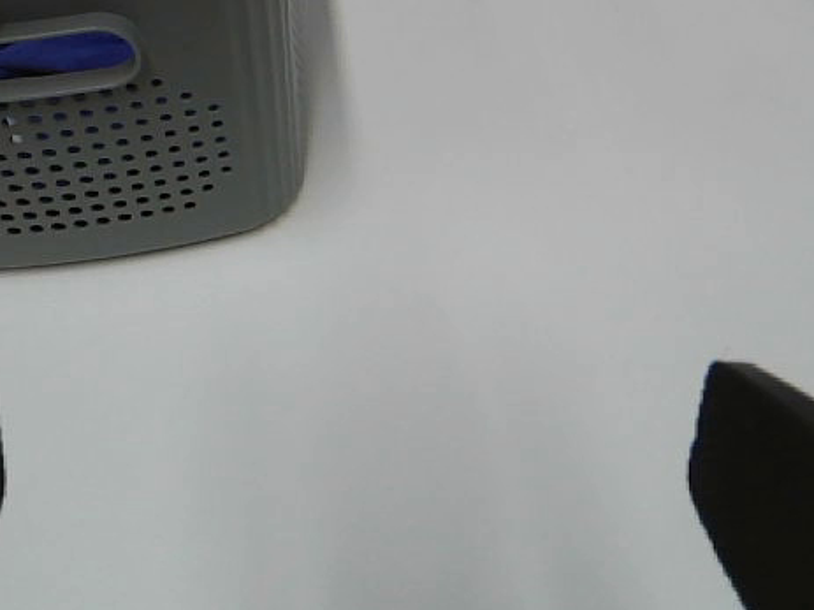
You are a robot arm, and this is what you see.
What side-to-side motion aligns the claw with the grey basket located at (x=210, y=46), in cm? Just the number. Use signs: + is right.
-5.2
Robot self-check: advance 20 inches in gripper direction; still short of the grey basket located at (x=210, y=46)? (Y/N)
N
